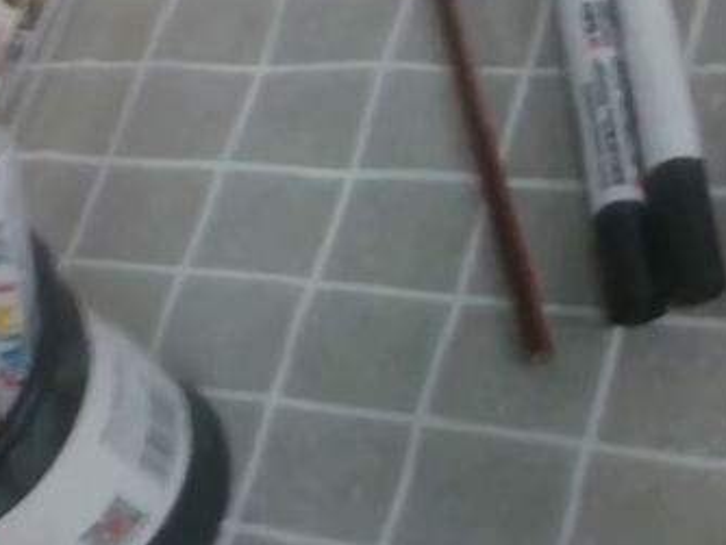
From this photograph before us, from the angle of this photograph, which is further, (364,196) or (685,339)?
(364,196)

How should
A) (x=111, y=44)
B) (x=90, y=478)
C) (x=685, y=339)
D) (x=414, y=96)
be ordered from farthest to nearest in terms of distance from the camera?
(x=111, y=44)
(x=414, y=96)
(x=685, y=339)
(x=90, y=478)

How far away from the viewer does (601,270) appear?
0.37 meters

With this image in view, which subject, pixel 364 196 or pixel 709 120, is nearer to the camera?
pixel 709 120

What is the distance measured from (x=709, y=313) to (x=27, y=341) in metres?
0.18

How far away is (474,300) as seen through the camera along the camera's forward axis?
0.38m

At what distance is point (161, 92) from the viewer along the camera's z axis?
467 mm

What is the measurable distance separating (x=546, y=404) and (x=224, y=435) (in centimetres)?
9.6

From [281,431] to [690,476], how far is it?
118 millimetres

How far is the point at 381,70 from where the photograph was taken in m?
0.43

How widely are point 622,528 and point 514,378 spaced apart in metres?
0.05

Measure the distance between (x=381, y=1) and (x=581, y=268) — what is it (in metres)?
0.13

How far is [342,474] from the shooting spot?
1.199 feet

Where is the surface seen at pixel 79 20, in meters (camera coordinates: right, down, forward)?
(-0.107, -0.095, 0.502)

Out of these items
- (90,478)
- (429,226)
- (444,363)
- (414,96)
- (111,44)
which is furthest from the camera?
(111,44)

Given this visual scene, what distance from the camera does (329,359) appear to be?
1.266ft

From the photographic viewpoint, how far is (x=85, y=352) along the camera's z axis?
0.32m

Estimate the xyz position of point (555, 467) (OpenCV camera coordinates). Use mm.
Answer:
(51, 52, 343)

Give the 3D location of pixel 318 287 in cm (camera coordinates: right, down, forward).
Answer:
(-1.4, 0.5, 40.0)

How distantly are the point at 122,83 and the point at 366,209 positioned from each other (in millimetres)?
121

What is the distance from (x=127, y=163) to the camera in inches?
17.97

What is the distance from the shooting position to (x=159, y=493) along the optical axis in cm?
34.3

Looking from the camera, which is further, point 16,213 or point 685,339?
point 685,339
